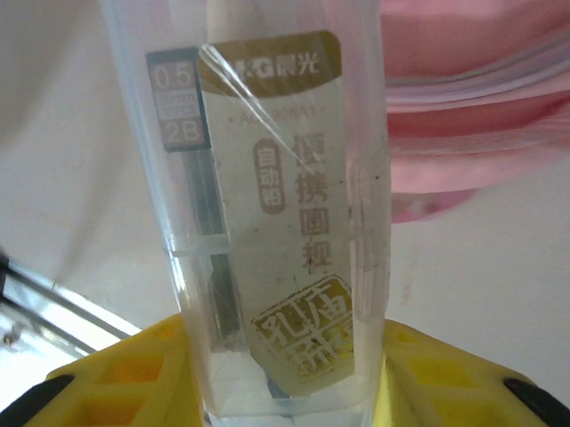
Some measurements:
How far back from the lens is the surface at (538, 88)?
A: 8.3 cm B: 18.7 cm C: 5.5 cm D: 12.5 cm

B

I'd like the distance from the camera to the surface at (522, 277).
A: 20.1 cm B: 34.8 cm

A

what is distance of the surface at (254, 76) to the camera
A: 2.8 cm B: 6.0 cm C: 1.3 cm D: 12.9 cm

B

